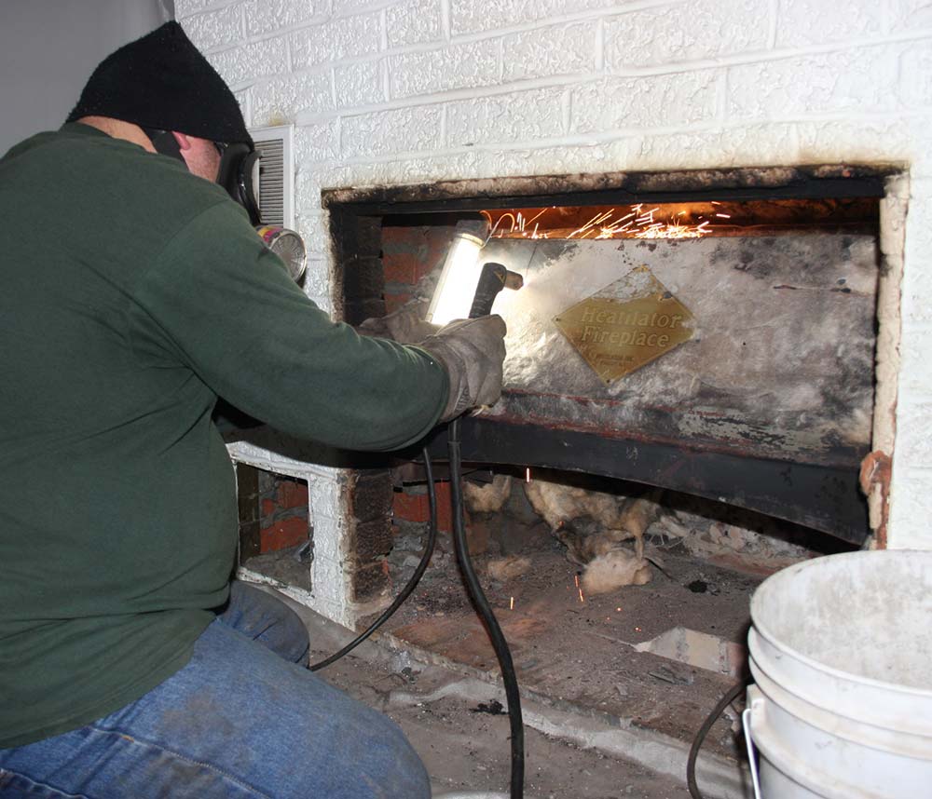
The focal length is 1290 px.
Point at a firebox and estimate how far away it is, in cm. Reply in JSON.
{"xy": [622, 422], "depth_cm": 208.0}
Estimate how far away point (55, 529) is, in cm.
164.6
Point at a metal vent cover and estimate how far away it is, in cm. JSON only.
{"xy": [275, 174], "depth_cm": 257.0}
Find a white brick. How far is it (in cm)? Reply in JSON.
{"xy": [815, 84], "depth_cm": 182.2}
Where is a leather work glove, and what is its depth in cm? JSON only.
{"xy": [470, 361], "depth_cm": 202.3}
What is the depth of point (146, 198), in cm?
162.9
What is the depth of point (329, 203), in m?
2.483
